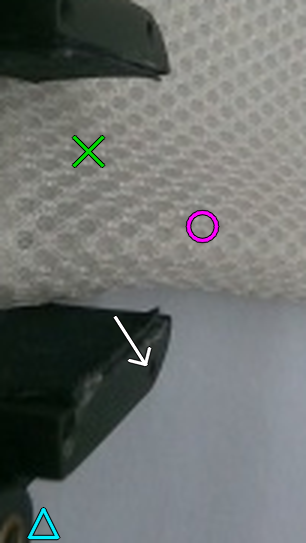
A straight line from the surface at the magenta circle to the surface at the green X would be 0.021 metres long.
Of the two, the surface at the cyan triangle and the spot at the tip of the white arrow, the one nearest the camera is the spot at the tip of the white arrow.
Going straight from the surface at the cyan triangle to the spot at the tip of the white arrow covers 0.041 metres.
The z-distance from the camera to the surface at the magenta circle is 0.102 metres.
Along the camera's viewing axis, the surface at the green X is 0.096 metres out.
